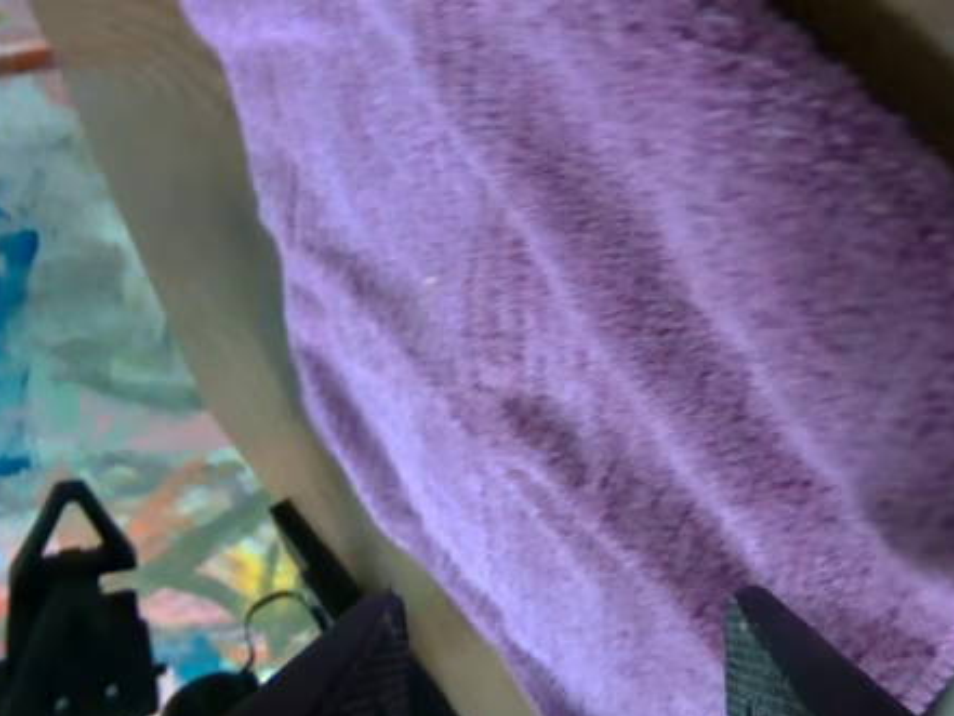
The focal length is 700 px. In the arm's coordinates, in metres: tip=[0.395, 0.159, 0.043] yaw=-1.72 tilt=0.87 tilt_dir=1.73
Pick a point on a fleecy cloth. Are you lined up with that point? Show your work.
Fleecy cloth: at (686, 347)
Going straight down, the gripper lands at: (790, 461)
Offset right in the picture ≈ -0.025 m
Offset up in the picture ≈ 0.011 m
Picture right, in the arm's axes = (cos(yaw), sin(yaw)) = (cos(-1.72), sin(-1.72)) = (-0.149, -0.989)
Picture up, in the arm's axes = (-sin(yaw), cos(yaw)) = (0.989, -0.149)
Move = offset right × picture right + offset up × picture up = -0.025 × (-0.149, -0.989) + 0.011 × (0.989, -0.149) = (0.015, 0.023) m
Goal = tip + move = (0.395, 0.159) + (0.015, 0.023) = (0.410, 0.182) m
Distance to move = √(0.015² + 0.023²) = 0.027 m
Lined up (within 0.02 m)? 0.027 ≥ 0.02, so no
